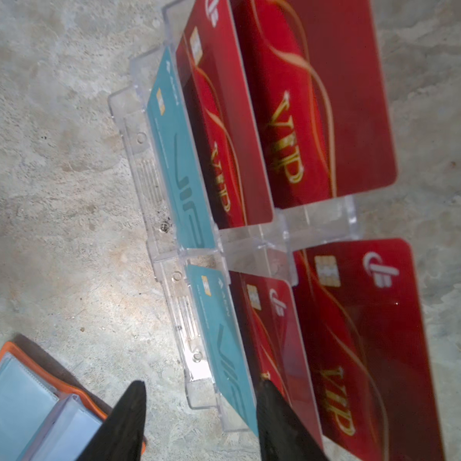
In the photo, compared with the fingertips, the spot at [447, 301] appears higher.
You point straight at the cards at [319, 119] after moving 41 millimeters to the right and 85 millimeters up.
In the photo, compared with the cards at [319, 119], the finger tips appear lower.
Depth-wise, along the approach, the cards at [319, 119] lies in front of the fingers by 31 millimeters.
